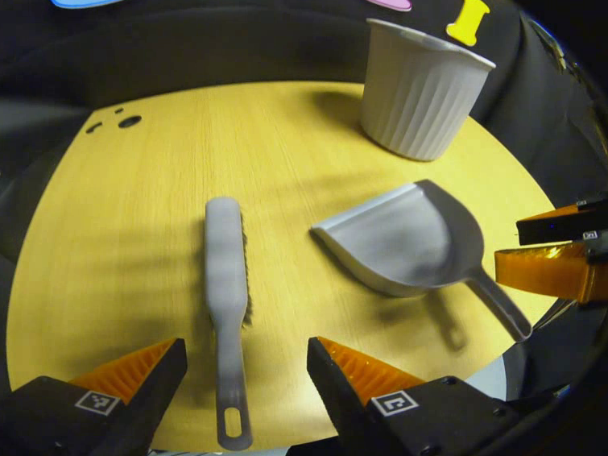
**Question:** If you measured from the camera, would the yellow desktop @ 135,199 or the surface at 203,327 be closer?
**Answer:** surface at 203,327

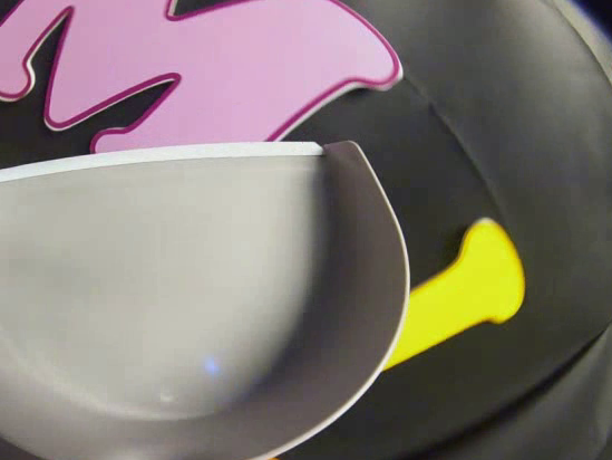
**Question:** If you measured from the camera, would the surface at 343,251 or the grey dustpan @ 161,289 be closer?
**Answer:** grey dustpan @ 161,289

